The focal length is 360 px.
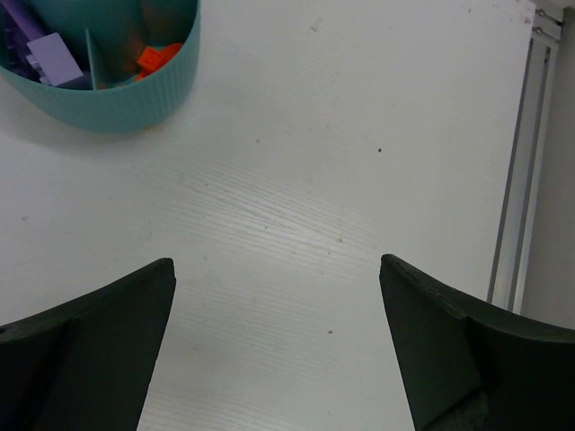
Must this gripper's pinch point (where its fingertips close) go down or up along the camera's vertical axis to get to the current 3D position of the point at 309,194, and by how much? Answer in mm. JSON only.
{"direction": "up", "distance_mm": 42}

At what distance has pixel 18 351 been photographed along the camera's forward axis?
6.4 centimetres

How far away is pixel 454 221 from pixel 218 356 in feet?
0.901

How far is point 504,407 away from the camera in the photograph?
0.065 metres

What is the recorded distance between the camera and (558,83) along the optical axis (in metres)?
0.473

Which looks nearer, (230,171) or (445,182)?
(230,171)

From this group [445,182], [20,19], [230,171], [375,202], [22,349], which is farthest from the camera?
[445,182]

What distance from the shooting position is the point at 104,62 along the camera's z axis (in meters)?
0.255

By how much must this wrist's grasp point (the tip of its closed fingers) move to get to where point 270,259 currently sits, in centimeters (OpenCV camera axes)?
(-1.2, 1.9, 17.5)

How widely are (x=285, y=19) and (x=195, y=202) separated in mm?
213

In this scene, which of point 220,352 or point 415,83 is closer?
point 220,352

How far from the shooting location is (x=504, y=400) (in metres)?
0.064

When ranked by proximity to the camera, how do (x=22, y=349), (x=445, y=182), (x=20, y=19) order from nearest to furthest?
(x=22, y=349) → (x=20, y=19) → (x=445, y=182)

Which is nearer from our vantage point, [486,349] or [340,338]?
[486,349]

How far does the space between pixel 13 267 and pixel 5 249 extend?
0.051 feet

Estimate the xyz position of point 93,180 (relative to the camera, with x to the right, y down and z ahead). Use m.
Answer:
(-0.164, -0.032, 0.296)

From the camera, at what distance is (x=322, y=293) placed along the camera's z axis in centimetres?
33.2

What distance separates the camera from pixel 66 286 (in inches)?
11.00

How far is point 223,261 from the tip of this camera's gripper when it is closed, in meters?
0.173

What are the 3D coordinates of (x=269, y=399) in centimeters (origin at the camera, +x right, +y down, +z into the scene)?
(-1.8, 15.7, 30.6)

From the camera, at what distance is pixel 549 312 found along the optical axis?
38.8 centimetres

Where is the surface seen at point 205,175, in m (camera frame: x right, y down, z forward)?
(-0.076, -0.038, 0.320)

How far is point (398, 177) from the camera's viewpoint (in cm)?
37.0

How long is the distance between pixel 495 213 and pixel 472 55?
0.192 meters

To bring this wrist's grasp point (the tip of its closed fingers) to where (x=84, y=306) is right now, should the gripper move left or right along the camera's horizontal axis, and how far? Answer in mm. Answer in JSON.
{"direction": "left", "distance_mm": 48}

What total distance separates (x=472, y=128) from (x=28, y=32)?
41.6cm

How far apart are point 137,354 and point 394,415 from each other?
11.88 inches
